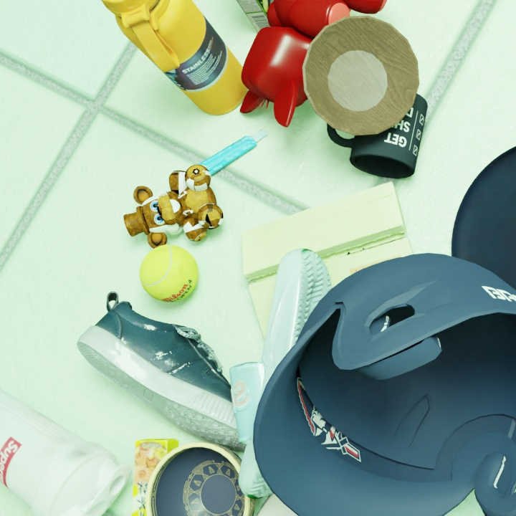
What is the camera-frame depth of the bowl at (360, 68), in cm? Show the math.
Edge pixels: (360, 15), (360, 135)
True span parallel to the image plane ≈ 12.0 cm
Span in pixels = 135 - 15 = 120 px
Focal length ≈ 660 px
Distance from the camera = focal length · true span / span in pixels = 660 · 12.0 / 120 = 66.0 cm
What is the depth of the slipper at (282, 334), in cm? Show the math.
Edge pixels: (309, 249), (239, 487)
True span parallel to the image plane ≈ 24.7 cm
Span in pixels = √((309 - 239)² + (487 - 249)²) = 248 px
Distance from the camera = focal length · true span / span in pixels = 660 · 24.7 / 248 = 65.7 cm
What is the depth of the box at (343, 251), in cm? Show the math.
Edge pixels: (246, 280), (405, 226)
True span parallel to the image plane ≈ 18.3 cm
Span in pixels = √((405 - 246)² + (280 - 226)²) = 168 px
Distance from the camera = focal length · true span / span in pixels = 660 · 18.3 / 168 = 71.9 cm
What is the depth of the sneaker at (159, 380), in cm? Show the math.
Edge pixels: (82, 333), (243, 446)
True span parallel to the image plane ≈ 21.2 cm
Span in pixels = √((243 - 82)² + (446 - 333)²) = 197 px
Distance from the camera = focal length · true span / span in pixels = 660 · 21.2 / 197 = 71.0 cm
